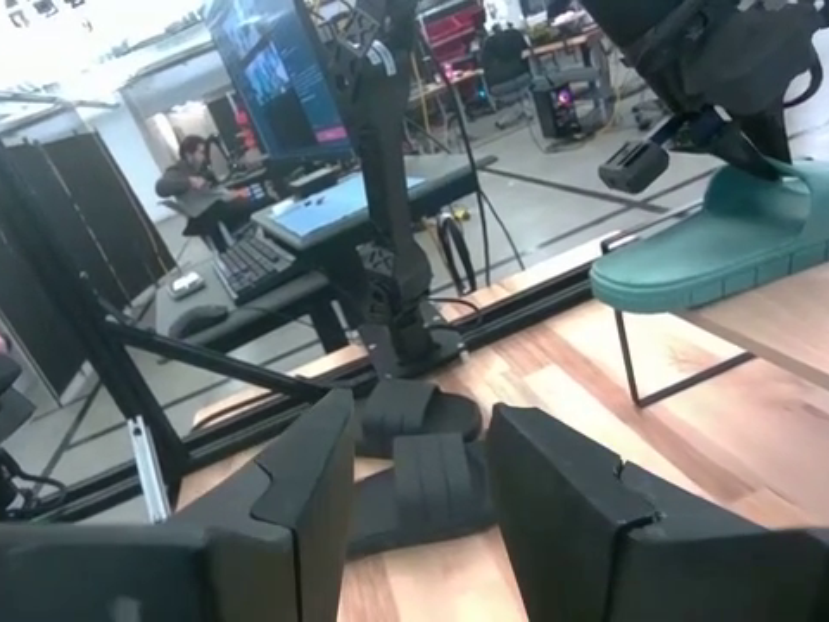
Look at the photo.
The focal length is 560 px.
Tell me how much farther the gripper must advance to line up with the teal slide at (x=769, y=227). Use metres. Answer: 0.325 m
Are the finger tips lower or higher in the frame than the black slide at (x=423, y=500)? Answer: Higher
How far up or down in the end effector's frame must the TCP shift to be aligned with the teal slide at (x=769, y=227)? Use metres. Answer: 0.032 m down
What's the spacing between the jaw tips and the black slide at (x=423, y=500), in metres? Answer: 0.408 m
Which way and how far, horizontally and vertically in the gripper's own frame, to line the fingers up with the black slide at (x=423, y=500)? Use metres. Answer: 0.039 m to the right / 0.268 m down
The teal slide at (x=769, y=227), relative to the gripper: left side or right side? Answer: Right
